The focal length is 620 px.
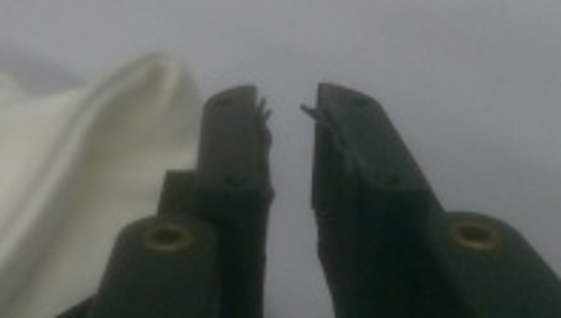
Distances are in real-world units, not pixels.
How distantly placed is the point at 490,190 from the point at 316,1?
80mm

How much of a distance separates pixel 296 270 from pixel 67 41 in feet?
0.353

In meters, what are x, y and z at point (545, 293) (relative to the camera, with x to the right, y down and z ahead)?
(0.025, 0.013, 0.063)

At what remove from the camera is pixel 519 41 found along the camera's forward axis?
7.42 inches

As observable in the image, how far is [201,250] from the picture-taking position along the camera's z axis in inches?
2.43

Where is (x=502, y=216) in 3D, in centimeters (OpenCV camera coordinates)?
(5.6, 1.4, 16.4)

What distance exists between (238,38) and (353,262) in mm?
132

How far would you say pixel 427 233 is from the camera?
72mm

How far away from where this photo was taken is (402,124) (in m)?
0.178

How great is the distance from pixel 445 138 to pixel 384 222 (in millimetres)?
107

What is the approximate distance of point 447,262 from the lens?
66 millimetres

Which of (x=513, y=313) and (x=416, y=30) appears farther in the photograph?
(x=416, y=30)

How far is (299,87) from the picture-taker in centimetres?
18.6

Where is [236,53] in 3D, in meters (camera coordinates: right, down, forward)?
(-0.014, -0.033, 0.193)

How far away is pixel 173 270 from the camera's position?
0.059 m

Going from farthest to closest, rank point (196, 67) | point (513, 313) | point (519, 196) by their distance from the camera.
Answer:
point (196, 67)
point (519, 196)
point (513, 313)

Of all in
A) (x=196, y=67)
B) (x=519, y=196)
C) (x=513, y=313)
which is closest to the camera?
(x=513, y=313)

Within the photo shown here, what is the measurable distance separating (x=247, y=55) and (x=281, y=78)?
14 mm

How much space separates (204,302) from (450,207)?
12.1 cm

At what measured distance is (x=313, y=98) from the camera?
0.184 meters

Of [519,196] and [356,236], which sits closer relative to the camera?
[356,236]

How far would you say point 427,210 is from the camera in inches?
2.94
